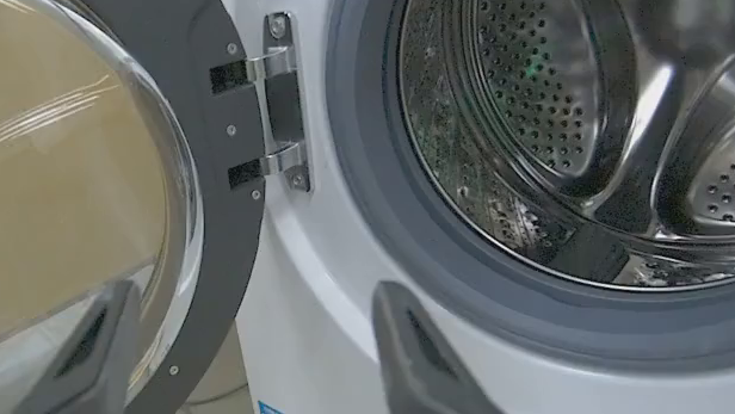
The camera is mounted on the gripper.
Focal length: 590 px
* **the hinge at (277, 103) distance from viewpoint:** 452 millimeters
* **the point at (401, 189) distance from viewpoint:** 476 millimeters
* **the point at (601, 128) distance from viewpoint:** 725 millimeters
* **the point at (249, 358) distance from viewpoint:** 607 millimeters
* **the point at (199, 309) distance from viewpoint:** 441 millimeters
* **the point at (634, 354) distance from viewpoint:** 388 millimeters
